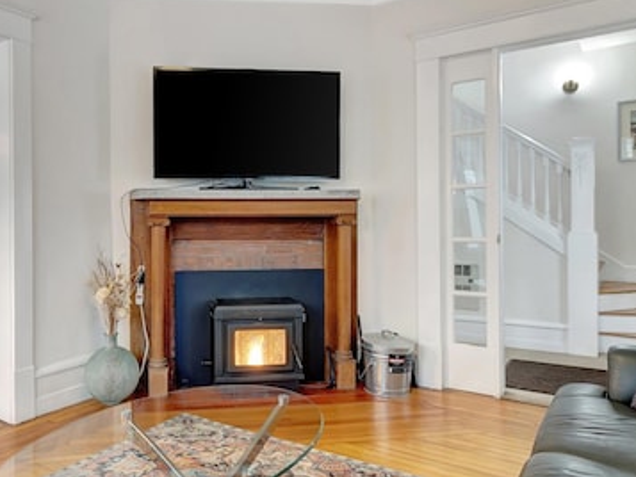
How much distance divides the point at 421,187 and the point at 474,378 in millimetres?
1231

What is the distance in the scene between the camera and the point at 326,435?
108 inches

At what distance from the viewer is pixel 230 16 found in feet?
11.3

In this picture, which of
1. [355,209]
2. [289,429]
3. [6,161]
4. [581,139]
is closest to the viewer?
[289,429]

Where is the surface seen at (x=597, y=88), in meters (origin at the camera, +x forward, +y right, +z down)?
(5.55, 2.53, -1.40)

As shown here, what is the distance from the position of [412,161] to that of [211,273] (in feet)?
4.87

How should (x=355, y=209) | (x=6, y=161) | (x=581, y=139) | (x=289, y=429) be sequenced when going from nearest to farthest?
(x=289, y=429)
(x=6, y=161)
(x=355, y=209)
(x=581, y=139)

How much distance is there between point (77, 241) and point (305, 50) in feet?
6.28

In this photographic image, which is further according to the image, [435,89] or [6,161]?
[435,89]

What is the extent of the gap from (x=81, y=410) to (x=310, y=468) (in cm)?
144

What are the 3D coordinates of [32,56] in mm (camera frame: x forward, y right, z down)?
(2712, -1552, -1000)

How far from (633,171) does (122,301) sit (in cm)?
471

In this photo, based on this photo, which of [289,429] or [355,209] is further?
[355,209]

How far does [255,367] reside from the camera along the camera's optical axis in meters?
3.34

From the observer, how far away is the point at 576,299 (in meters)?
4.69

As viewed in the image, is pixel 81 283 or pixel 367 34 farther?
pixel 367 34

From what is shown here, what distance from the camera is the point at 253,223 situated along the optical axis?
136 inches

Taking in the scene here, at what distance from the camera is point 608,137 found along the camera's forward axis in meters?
5.54

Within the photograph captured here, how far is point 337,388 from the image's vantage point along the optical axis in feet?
11.4

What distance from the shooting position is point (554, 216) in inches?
199

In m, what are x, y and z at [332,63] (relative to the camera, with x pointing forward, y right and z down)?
(3.63, 0.07, -1.16)

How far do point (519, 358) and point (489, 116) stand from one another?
1997 millimetres

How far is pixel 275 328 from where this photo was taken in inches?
132
